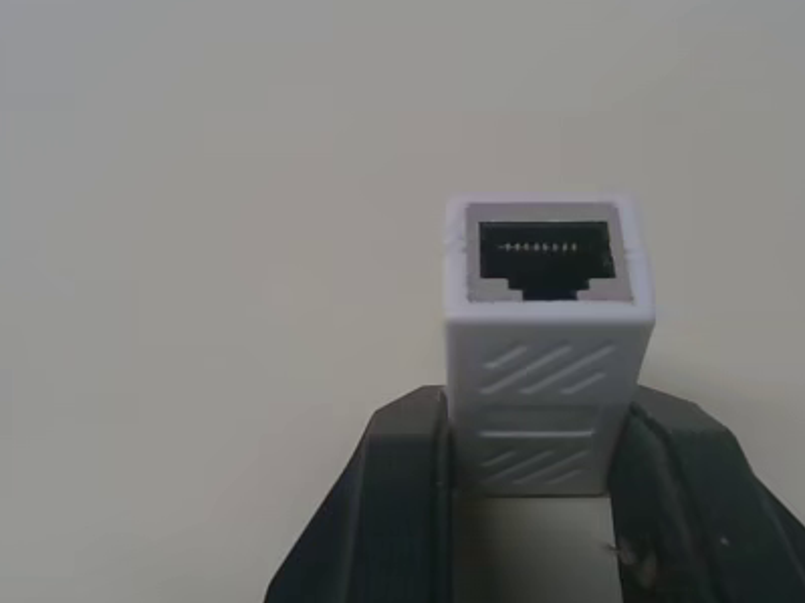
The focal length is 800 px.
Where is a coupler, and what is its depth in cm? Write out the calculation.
Location: (543, 339)
Edges: (446, 345), (646, 345)
Size in the image = 646 - 446 = 200 px
Physical size ≈ 1.9 cm
Distance from the camera = focal length · physical size / size in the image = 800 · 1.9 / 200 = 7.6 cm
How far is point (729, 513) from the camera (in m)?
0.066
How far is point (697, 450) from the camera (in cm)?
7.4
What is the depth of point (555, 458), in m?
0.090
